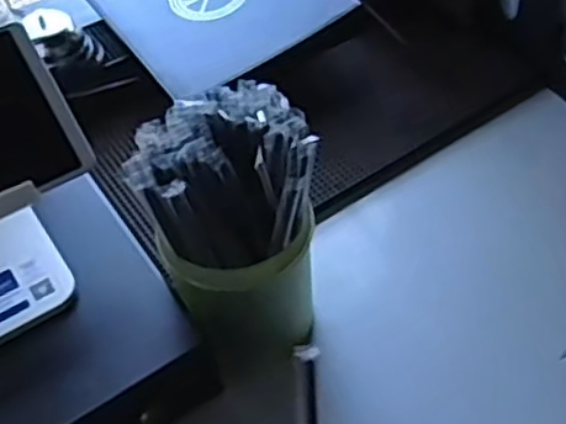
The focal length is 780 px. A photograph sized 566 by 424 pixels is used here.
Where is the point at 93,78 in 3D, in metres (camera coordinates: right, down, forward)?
(-0.207, -0.149, 0.862)

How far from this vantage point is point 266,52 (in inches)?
32.62

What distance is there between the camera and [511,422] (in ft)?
2.033

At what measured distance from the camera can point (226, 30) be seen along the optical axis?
85.7cm

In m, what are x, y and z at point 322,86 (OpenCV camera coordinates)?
(0.047, -0.149, 0.910)

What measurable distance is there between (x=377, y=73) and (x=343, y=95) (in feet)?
0.169

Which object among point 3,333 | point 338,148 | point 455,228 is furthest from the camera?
point 338,148

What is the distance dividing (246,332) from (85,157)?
19.2cm

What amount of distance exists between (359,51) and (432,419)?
1.526 ft

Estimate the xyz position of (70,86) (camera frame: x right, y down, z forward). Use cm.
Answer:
(-22.7, -13.7, 84.9)

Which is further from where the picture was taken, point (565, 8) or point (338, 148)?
point (338, 148)

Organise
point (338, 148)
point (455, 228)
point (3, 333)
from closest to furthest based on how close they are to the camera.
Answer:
point (3, 333), point (455, 228), point (338, 148)

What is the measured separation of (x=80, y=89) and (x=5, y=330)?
33.9 cm

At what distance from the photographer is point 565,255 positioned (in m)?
0.715

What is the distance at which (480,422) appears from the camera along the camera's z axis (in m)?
0.620

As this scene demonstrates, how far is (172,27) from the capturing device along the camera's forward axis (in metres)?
0.870

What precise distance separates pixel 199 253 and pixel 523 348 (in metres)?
0.289

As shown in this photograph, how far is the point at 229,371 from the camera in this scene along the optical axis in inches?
25.49

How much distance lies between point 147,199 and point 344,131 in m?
0.390

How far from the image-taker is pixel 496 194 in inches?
31.09

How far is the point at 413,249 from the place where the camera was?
29.32 inches

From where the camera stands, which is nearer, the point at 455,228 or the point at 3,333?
the point at 3,333
